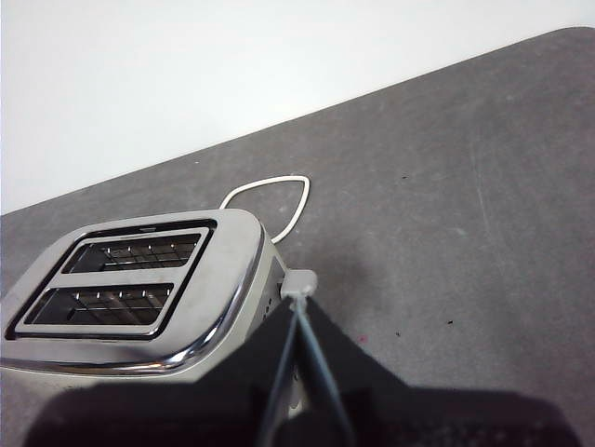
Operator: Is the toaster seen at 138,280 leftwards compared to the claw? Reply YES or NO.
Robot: YES
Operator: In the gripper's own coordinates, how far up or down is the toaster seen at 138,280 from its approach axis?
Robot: 8.8 cm down
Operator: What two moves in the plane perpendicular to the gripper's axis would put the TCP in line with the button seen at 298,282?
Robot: 0.4 cm left / 9.7 cm down
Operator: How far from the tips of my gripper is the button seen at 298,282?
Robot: 20.9 cm
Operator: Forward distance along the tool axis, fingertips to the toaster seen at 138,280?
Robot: 17.3 cm
